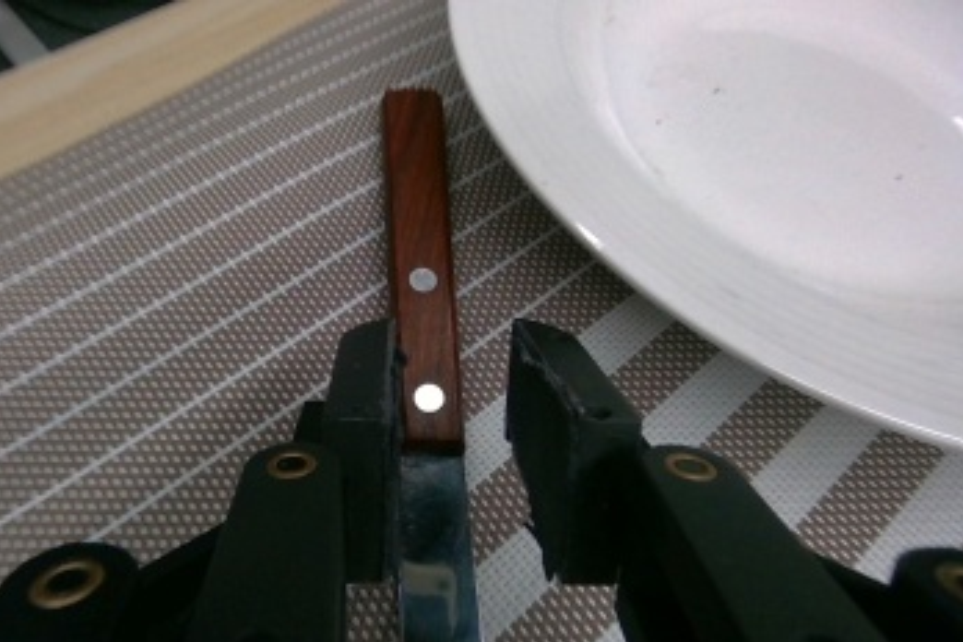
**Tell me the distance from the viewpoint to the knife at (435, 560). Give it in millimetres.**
108 millimetres

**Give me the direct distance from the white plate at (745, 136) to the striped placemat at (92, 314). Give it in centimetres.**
17.2 centimetres

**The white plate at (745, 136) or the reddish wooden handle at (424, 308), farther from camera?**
the white plate

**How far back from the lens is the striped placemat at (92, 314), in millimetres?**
134 millimetres

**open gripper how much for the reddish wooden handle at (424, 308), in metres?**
0.013 metres

